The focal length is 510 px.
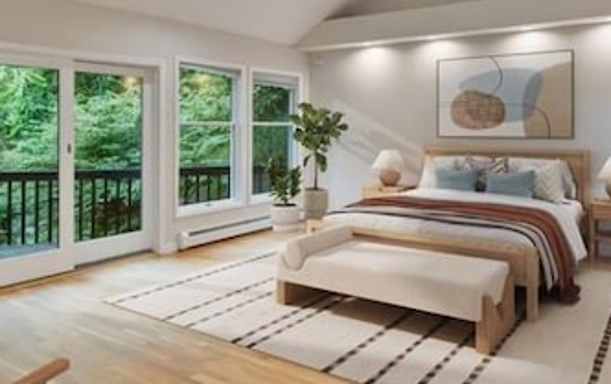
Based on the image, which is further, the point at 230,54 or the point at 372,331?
the point at 230,54

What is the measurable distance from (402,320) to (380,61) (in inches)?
155

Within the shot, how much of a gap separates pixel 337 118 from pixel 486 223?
328 centimetres

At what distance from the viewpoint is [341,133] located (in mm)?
6831

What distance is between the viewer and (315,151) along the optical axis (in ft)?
21.9

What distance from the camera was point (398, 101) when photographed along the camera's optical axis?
637 centimetres

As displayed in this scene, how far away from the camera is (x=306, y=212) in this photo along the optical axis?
686 centimetres

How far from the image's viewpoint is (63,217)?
4937 mm

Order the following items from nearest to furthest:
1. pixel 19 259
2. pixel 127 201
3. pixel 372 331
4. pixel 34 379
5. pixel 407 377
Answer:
pixel 34 379
pixel 407 377
pixel 372 331
pixel 19 259
pixel 127 201

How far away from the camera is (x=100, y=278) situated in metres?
4.80

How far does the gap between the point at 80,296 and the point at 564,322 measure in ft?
11.6

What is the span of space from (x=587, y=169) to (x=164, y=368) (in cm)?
429

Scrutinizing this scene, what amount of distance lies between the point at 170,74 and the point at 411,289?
3.61 meters

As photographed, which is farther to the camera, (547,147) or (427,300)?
(547,147)

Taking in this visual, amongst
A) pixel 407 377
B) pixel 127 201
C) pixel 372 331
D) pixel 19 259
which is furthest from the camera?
pixel 127 201

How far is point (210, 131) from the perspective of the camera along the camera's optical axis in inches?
244

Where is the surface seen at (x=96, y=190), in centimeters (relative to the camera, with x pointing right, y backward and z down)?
(-199, -534, -4)

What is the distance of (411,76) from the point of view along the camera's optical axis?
622 centimetres

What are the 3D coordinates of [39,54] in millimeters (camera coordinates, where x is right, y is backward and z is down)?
(-2204, -4581, -1184)

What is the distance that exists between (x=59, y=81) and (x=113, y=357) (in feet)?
8.89

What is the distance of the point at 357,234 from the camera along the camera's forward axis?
417 cm

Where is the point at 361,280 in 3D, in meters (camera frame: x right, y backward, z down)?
(0.38, -3.36, 0.56)

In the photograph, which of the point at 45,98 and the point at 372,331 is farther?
the point at 45,98
